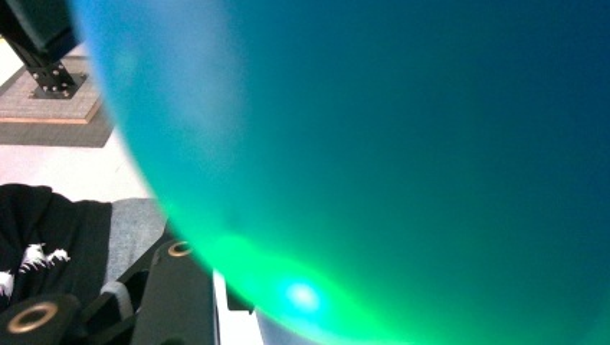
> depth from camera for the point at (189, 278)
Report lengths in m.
0.069 metres from the camera.
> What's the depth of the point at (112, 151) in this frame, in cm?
116.2 centimetres, roughly.
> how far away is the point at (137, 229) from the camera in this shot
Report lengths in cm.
The camera is 32.6 centimetres from the point at (137, 229).
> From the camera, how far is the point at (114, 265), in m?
Somewhere near 0.301 metres.
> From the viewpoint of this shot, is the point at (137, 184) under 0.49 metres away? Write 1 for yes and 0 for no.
0
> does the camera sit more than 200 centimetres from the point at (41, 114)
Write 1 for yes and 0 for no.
0
